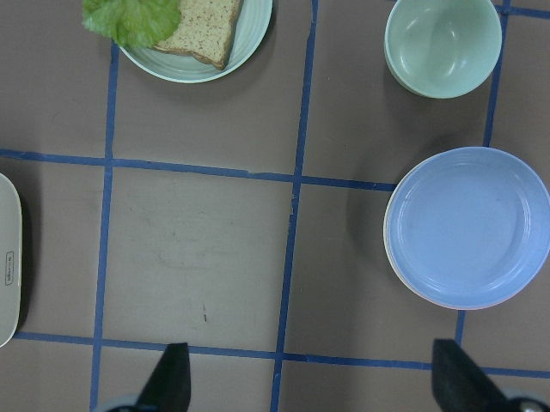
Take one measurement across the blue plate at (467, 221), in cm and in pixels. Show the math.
Actual size: about 20.2 cm
Edge pixels: (466, 148), (466, 308)
Size in pixels = 308 - 148 = 160 px
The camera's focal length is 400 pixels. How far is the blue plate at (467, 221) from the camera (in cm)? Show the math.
Distance = focal length * actual size / size in pixels = 400 * 20.2 / 160 = 50.5 cm
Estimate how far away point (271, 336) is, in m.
0.532
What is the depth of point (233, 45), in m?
0.489
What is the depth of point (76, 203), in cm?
51.0
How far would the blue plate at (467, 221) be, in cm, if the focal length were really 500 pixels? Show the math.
Distance = focal length * actual size / size in pixels = 500 * 20.2 / 160 = 63.1 cm
